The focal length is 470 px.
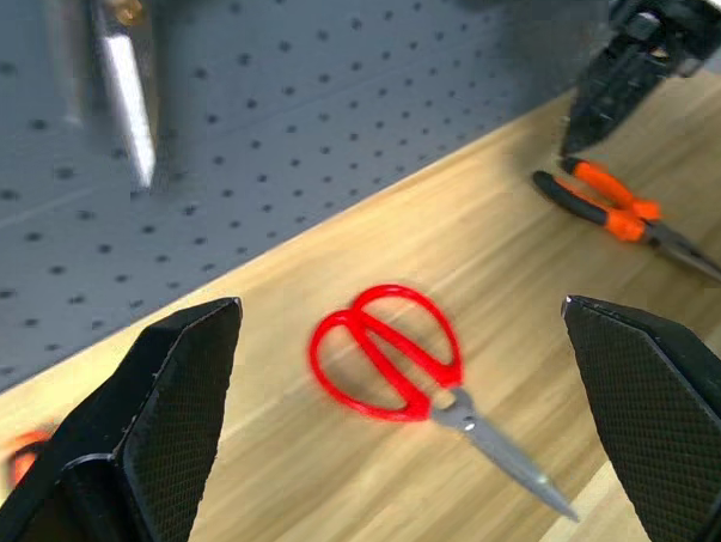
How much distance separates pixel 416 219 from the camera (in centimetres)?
35.1

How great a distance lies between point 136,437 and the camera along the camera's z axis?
0.198 feet

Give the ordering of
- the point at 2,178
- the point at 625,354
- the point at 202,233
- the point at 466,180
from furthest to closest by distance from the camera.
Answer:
the point at 466,180 > the point at 202,233 > the point at 2,178 > the point at 625,354

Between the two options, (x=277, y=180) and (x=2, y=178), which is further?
(x=277, y=180)

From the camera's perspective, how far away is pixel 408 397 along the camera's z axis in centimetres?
25.4

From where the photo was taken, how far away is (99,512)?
0.188ft

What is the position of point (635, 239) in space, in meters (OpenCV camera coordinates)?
(0.200, -0.023, 0.341)

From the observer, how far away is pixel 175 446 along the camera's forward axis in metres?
0.068

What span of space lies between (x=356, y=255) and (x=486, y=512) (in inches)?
6.93

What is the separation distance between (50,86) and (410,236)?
0.741 feet

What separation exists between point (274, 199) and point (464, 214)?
14.1 cm

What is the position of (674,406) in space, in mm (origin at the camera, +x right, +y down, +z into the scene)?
(46, 20, 68)

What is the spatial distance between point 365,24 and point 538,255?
191 mm

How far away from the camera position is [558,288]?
0.312 metres

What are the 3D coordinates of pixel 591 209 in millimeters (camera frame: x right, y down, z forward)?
(171, -45, 348)

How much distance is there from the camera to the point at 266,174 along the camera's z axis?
1.015ft

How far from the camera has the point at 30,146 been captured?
0.209m

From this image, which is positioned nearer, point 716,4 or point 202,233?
point 716,4

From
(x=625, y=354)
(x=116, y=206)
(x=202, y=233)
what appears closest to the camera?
(x=625, y=354)

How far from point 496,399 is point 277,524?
0.425ft

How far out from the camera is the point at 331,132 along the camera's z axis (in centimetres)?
32.2

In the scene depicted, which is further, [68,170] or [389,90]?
[389,90]

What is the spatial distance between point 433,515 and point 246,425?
0.103 m
